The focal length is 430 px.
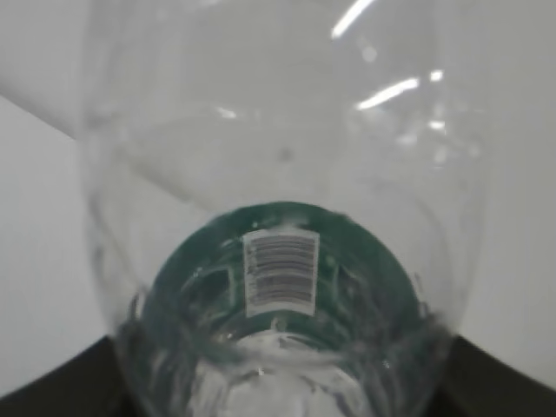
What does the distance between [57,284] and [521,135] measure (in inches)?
16.50

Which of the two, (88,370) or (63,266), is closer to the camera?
(88,370)

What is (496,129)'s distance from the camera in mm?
398

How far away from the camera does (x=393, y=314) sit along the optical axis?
0.308ft

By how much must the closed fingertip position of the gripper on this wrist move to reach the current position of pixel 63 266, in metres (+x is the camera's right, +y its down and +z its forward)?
(-0.177, 0.035, 0.233)

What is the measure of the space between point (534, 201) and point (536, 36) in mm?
150

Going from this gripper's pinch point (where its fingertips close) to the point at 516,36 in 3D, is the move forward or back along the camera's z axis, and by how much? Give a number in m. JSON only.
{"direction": "forward", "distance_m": 0.250}

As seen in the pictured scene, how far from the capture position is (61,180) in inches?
17.74

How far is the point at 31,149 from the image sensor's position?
476mm

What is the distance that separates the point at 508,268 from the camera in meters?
0.440

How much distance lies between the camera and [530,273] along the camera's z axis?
0.435m

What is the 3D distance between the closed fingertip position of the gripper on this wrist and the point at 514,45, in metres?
0.359

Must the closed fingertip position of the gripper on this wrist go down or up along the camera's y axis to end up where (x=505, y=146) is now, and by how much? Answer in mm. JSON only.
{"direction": "up", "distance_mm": 69}

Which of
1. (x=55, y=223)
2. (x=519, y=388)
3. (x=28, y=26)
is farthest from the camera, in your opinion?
(x=28, y=26)

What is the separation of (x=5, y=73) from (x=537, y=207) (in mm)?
623

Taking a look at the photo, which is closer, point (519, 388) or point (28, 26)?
point (519, 388)

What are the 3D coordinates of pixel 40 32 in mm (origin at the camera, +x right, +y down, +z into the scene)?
(-279, -186, 500)

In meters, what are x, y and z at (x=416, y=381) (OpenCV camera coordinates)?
(0.024, 0.034, 0.077)

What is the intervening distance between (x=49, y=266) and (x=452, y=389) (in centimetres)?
35.6

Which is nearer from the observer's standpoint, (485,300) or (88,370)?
(88,370)

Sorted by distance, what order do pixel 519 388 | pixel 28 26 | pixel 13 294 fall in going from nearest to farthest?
pixel 519 388
pixel 13 294
pixel 28 26

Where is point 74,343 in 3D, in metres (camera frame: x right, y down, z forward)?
(-0.143, 0.105, 0.299)

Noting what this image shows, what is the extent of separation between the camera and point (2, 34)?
0.514m

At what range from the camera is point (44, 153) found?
0.480 meters

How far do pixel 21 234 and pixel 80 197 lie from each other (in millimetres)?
84

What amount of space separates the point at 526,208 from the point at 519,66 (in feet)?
0.442

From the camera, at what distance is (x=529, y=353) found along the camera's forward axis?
0.463m
